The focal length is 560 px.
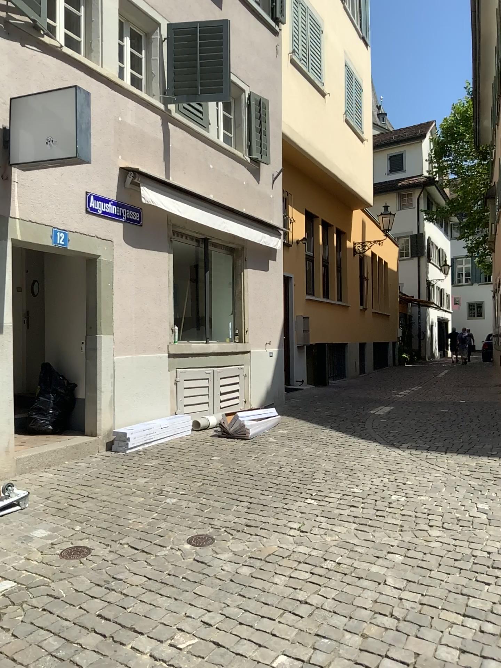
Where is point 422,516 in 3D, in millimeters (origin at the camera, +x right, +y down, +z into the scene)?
(1256, 1355, 4086)

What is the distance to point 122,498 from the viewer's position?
14.4ft

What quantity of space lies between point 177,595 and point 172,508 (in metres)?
1.30

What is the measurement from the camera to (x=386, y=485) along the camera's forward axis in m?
4.76

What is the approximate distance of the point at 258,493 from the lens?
177 inches

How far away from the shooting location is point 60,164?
460 cm

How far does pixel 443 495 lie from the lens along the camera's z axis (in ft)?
14.9

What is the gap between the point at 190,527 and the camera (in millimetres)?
3785

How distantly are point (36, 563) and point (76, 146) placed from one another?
3198 mm

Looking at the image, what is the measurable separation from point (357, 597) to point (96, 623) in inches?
51.2

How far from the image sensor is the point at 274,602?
2812 millimetres

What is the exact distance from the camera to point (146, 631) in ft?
8.28

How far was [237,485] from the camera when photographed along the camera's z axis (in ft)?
15.4

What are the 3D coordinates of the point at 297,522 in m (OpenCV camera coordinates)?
(0.32, 1.33, 3.90)

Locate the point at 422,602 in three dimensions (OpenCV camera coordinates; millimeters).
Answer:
(873, 1381, 2840)

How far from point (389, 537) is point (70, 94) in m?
4.22
